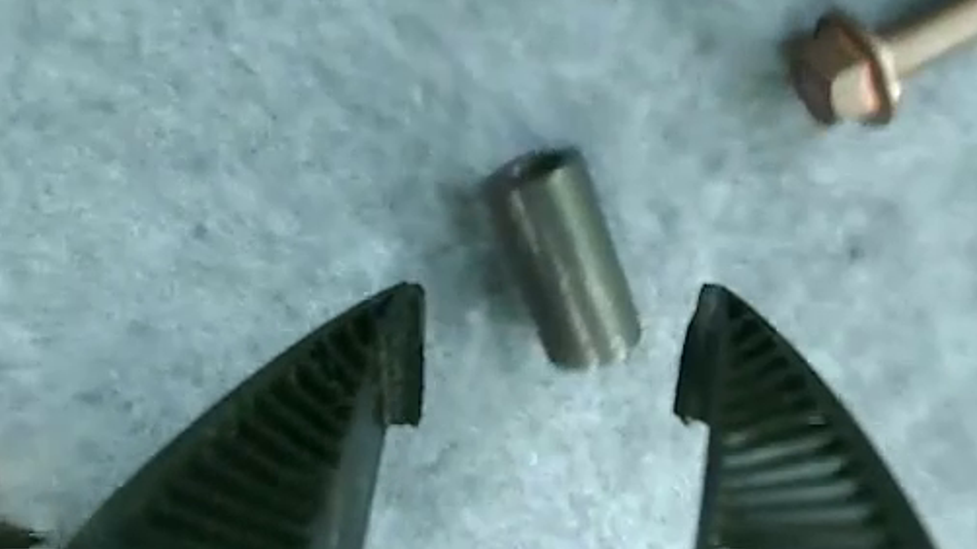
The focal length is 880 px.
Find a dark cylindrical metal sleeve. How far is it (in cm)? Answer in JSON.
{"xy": [545, 201], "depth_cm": 14.1}
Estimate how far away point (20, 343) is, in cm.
15.5
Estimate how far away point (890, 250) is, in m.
0.161
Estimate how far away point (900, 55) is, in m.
0.141
